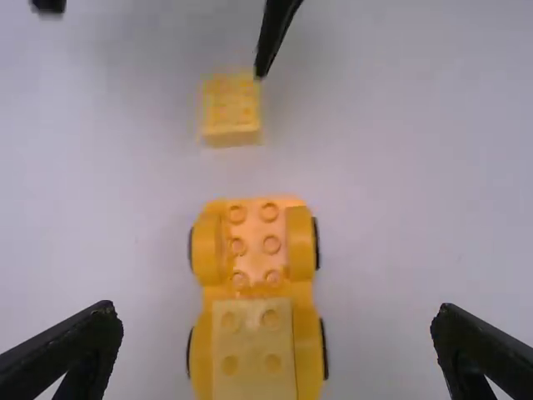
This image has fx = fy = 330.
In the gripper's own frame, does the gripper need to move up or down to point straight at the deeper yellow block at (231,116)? Move up.
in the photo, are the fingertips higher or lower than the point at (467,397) In the photo, the fingertips appear higher than the point at (467,397).
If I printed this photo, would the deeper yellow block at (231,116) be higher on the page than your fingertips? Yes.
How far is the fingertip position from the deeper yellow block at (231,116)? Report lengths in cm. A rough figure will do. I'd put it at 12 centimetres.
